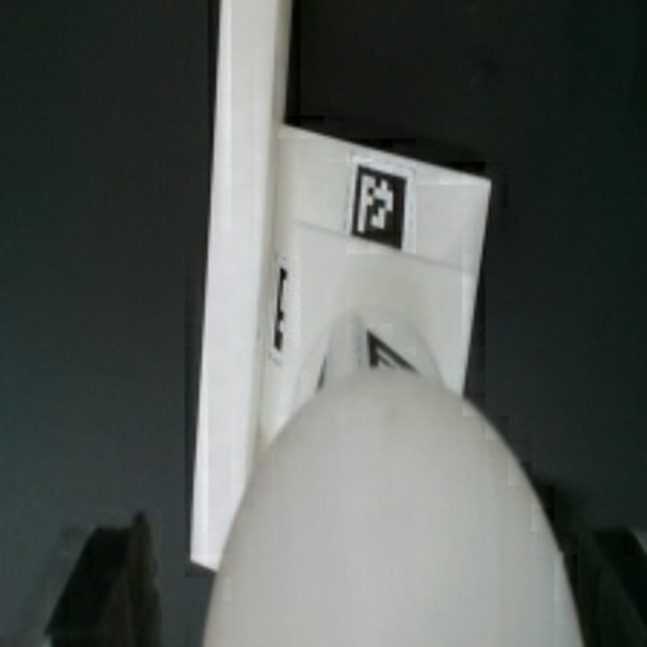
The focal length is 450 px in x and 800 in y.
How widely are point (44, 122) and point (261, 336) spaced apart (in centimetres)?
11.3

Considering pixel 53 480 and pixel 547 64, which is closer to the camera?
pixel 547 64

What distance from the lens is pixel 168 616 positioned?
227 millimetres

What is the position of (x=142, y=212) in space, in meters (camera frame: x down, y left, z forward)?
(-0.027, 0.082, 0.203)

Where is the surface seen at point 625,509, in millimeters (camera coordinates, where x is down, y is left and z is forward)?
(48, -132, 202)

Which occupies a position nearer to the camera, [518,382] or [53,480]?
[518,382]

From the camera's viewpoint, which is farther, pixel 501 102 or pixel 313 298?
pixel 501 102

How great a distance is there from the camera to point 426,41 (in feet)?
0.609

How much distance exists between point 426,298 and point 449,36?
0.080 m

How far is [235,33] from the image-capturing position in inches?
6.35

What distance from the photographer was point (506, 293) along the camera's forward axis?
0.640ft

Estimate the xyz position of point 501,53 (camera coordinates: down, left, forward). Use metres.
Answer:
(-0.060, -0.069, 0.184)

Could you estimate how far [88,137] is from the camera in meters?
0.201

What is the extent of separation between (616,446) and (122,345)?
22.2 centimetres

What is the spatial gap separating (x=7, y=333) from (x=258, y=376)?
126 millimetres

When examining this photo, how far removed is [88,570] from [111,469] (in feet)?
0.530

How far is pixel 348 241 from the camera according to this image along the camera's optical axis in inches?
5.39

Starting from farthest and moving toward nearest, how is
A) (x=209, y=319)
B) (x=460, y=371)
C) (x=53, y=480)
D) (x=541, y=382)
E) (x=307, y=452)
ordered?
1. (x=53, y=480)
2. (x=541, y=382)
3. (x=209, y=319)
4. (x=460, y=371)
5. (x=307, y=452)

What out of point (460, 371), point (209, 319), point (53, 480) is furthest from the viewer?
point (53, 480)

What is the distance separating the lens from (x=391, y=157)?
0.605ft

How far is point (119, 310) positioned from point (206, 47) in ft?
0.256

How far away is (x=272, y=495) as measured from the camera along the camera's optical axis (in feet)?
0.239

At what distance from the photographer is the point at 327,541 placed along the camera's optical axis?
0.216 feet
